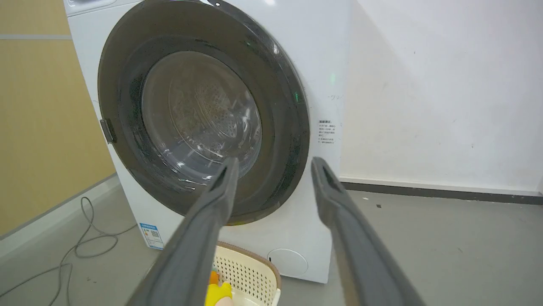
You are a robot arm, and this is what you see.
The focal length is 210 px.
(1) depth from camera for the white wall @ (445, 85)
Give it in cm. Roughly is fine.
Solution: The camera is 73 cm from the white wall @ (445, 85).
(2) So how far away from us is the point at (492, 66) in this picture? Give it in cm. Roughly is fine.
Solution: The depth is 67 cm.
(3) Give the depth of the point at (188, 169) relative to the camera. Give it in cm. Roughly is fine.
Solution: 55 cm, roughly.
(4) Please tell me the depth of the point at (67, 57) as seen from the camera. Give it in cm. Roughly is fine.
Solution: Somewhere near 87 cm.
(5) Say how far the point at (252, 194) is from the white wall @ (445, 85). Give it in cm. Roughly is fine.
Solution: About 80 cm apart.
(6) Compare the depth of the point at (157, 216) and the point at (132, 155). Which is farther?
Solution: The point at (157, 216) is further away.
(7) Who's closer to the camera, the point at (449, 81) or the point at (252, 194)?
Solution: Should be the point at (252, 194).
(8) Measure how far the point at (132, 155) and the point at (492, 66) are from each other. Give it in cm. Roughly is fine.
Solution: Straight line: 116 cm.
